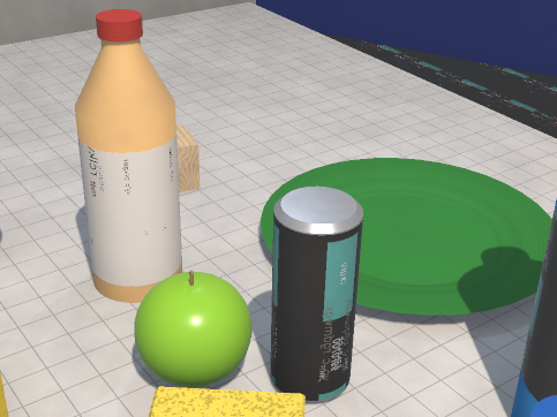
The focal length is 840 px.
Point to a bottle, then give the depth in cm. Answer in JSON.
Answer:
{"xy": [128, 164], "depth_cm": 57.3}

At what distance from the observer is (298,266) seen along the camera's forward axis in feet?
1.600

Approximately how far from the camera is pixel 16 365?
567 millimetres

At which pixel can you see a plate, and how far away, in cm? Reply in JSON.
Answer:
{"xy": [434, 235], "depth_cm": 71.5}

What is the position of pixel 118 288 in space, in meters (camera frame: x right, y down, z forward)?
(-0.119, 0.059, 0.626)

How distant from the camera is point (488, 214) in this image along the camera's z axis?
741 millimetres

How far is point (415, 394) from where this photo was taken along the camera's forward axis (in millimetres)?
550

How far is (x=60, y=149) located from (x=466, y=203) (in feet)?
1.330

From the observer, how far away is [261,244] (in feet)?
2.311

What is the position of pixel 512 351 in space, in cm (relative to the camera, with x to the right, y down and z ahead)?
(16.5, 10.1, 58.9)

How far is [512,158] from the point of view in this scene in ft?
2.810

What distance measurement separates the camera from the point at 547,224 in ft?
2.346

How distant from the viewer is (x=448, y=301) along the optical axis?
2.031ft
